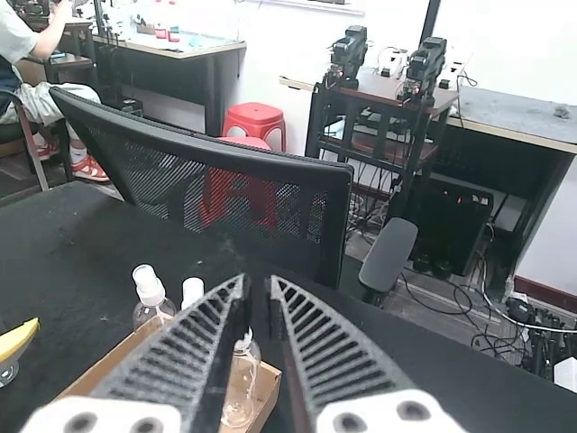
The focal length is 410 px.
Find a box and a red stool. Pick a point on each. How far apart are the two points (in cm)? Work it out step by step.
Box: pixel (269, 376), depth ~ 37.6 cm
Red stool: pixel (257, 119), depth ~ 184.8 cm
Offset across the image ~ 58.2 cm
Depth offset = 184.8 - 37.6 = 147.2 cm
Straight-line distance = sqrt(offset across the image**2 + depth offset**2) = sqrt(58.2**2 + 147.2**2) = 158.3 cm
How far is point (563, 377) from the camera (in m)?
0.933
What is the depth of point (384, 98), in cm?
107.7
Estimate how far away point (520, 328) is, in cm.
129.8
